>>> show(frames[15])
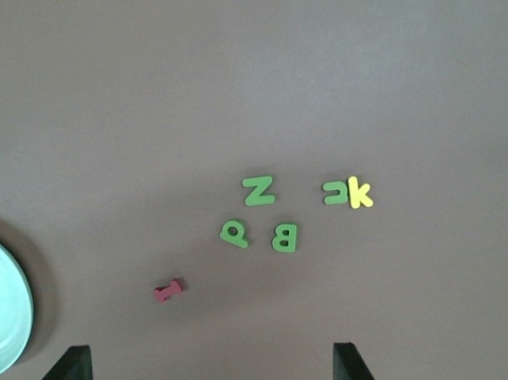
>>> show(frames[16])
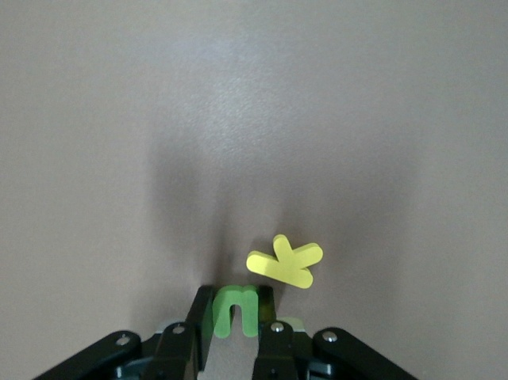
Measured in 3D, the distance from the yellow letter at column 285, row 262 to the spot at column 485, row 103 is one hundred twenty-four millimetres.
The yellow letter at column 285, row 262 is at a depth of one hundred forty-seven millimetres.
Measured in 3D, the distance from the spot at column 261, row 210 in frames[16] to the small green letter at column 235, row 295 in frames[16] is forty-four millimetres.
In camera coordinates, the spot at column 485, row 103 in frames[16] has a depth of one hundred forty-eight millimetres.
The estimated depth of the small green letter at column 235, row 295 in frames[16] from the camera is one hundred fifty millimetres.
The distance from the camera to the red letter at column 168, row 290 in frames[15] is four hundred fifty-two millimetres.
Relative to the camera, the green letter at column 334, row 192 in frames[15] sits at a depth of four hundred thirty-three millimetres.
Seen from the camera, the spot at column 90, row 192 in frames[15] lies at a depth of four hundred forty-nine millimetres.
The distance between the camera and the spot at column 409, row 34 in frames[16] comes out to one hundred forty-six millimetres.
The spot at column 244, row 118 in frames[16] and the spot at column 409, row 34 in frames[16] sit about eighty-nine millimetres from each other.
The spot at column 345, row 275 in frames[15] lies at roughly four hundred forty-seven millimetres from the camera.
